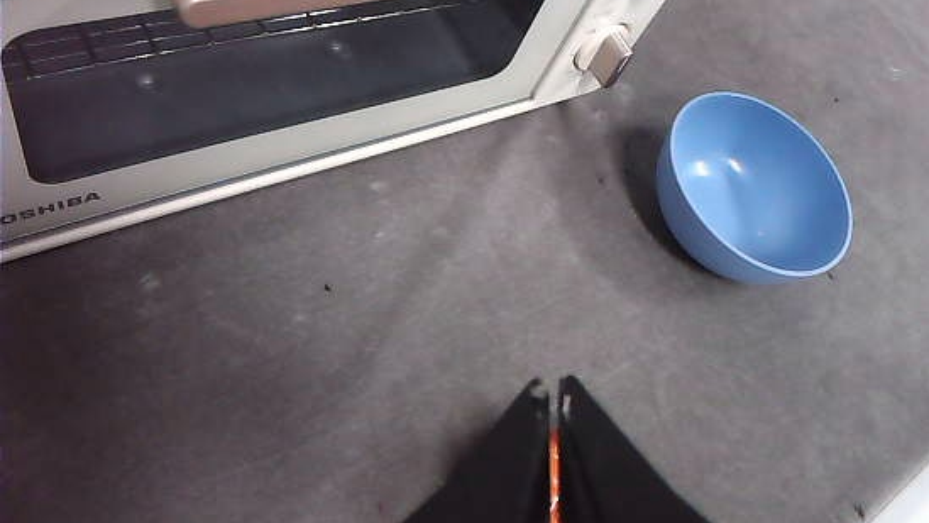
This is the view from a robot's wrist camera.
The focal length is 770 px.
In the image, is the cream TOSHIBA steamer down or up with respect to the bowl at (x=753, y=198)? Up.
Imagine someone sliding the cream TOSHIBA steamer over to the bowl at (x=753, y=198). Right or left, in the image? Right.
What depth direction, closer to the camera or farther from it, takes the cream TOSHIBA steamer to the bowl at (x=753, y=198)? Farther.
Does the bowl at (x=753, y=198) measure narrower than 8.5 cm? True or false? False.
